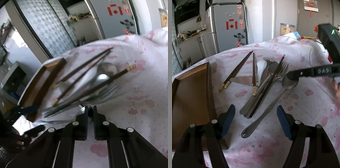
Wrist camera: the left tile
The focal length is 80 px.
Q1. I'm checking: the point at (91, 125) further than 3 in from the camera?
A1. yes

Q2. Which of the long steel spoon seen at (90, 111) and the chopsticks seen at (82, 65) is the camera farther from? Reply in plain English.
A2. It would be the chopsticks.

Q3. Work out how far the point at (123, 83) is from the camera's viewpoint. Reply in plain English.
A3. 5.8 in from the camera.

Q4. Estimate the camera's range to the point at (115, 128). Reply in plain English.
A4. It's 2.6 in away.

Q5. Can you tell how far the point at (62, 101) is from the camera? Reply in plain English.
A5. Around 7.1 in.

Q6. What is the distance between the long steel spoon seen at (90, 111) and the chopsticks seen at (82, 65), measured point to point? Reply in plain English.
A6. I'd say 6.8 in.

Q7. Checking: how far is the point at (26, 95) from the point at (128, 128)? Reply in plain English.
A7. I get 16.7 in.

